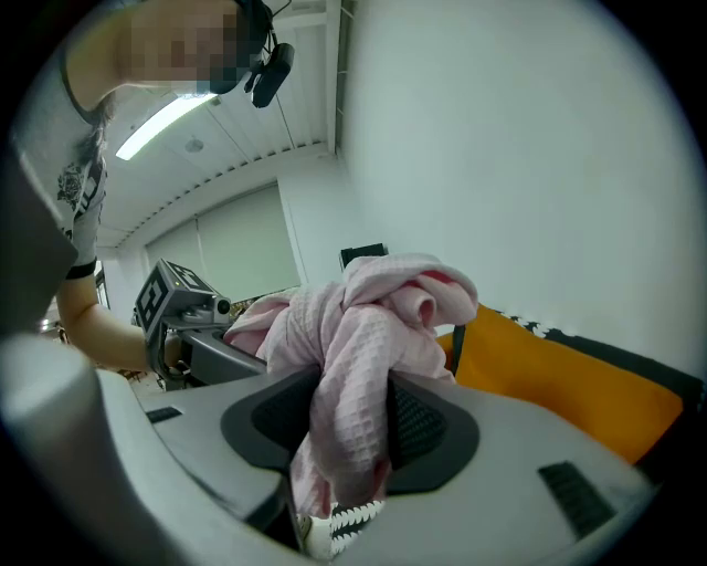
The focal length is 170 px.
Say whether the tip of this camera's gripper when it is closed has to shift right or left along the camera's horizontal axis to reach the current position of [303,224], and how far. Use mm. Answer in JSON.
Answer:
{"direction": "left", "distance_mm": 741}

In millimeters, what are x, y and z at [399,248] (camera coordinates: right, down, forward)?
(341, -276, 1229)

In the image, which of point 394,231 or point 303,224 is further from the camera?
point 303,224

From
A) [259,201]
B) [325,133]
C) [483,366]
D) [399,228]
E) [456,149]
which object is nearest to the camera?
[483,366]

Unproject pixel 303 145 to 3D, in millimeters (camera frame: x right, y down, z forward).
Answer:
(-770, -2107, 2051)

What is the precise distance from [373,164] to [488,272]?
124.3 cm

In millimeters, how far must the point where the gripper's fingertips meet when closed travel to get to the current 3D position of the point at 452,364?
610

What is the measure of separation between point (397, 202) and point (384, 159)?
327mm

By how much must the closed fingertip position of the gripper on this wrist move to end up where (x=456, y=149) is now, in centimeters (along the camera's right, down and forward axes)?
(37.3, -53.4, 34.0)

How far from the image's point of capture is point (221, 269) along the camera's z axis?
2.447 meters

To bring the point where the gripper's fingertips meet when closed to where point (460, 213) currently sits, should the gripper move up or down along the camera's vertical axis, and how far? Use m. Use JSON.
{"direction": "up", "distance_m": 0.324}

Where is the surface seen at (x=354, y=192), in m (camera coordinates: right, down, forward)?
(-0.002, -1.285, 2.178)

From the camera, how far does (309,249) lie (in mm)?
2370

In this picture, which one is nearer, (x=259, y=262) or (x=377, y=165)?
(x=377, y=165)

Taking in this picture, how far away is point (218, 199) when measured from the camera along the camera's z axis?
6.886 feet

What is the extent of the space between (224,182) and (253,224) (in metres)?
0.871

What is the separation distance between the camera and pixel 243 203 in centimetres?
233.9

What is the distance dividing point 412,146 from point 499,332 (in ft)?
2.898

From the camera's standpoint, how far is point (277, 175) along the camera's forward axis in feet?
7.108

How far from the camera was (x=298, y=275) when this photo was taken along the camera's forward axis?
2.502 meters

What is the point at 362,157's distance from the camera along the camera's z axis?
139.8 centimetres

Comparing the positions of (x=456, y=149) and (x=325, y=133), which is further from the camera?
(x=325, y=133)

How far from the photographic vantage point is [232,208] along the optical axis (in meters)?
2.325

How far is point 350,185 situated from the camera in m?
2.218

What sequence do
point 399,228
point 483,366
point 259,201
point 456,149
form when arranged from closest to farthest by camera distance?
1. point 483,366
2. point 456,149
3. point 399,228
4. point 259,201

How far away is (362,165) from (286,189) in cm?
136.3

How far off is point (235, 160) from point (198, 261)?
1855mm
